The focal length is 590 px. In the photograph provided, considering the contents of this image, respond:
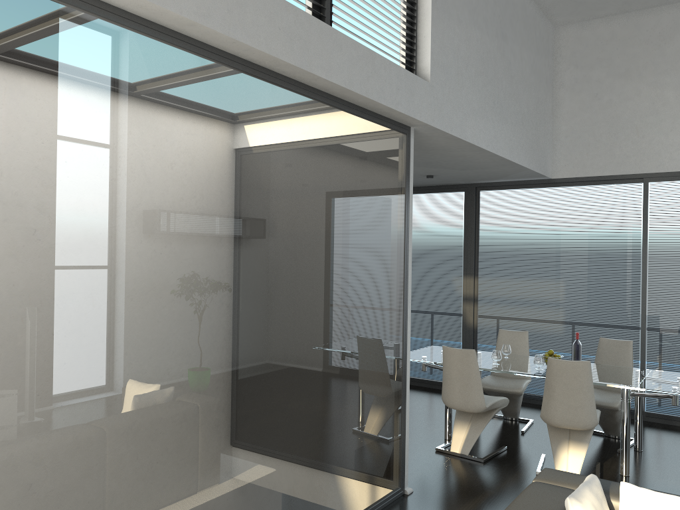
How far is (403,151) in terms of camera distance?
14.0ft

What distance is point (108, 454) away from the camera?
7.54 ft

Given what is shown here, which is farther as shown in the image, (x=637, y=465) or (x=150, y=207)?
(x=637, y=465)

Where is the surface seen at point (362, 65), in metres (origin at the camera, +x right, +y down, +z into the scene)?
(0.13, -1.12, 3.49)

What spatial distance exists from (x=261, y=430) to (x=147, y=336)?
91 cm

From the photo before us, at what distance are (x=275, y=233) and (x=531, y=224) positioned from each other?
4.83 meters

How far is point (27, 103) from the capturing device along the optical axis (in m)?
2.02

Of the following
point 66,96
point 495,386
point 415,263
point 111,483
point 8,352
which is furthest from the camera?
point 415,263

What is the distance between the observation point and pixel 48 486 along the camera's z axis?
82.6 inches

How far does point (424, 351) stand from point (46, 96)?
489 cm

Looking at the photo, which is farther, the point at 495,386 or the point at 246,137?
the point at 495,386

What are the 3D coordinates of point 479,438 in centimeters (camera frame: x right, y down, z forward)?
(134, 177, 569)

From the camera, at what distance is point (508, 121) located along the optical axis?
567 cm

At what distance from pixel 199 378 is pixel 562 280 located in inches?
210

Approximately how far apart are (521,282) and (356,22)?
447 centimetres

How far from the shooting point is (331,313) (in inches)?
139

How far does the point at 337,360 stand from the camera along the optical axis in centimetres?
359

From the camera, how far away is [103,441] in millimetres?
2278

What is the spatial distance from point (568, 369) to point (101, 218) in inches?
147

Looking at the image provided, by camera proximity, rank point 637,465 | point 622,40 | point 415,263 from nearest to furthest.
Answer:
1. point 637,465
2. point 622,40
3. point 415,263

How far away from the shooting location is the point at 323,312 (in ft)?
11.4

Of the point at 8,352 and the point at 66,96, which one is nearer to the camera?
the point at 8,352

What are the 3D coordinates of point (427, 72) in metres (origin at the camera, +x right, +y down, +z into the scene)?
(0.63, -1.32, 4.26)
